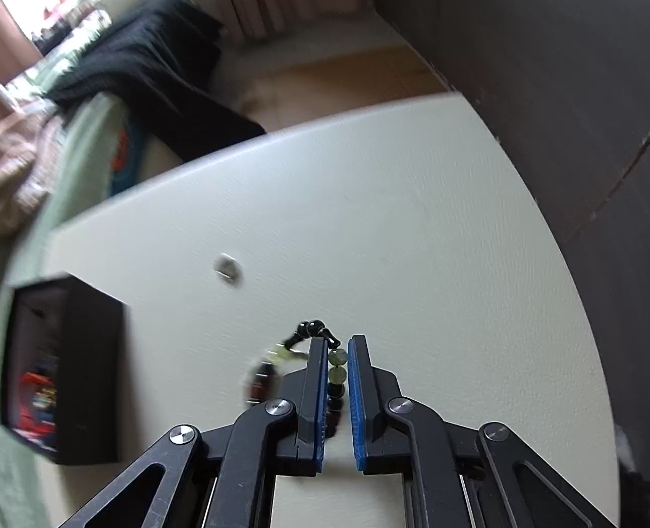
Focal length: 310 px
Which one is less deep in the scene, the surface at 166,150 or the surface at 534,354?
Closer: the surface at 534,354

Report the depth value at the surface at 109,122. I need it in mm.
About 412 mm.

Which object has the greater depth, the surface at 393,71 or the surface at 92,391?
The surface at 393,71 sits farther back.

Checking: how far is the surface at 166,150 from the surface at 164,312 in mm?
Close to 577 mm.

Judging from the image, how far is the surface at 307,210 from the surface at 393,71 in mm?
It comes to 987 mm.

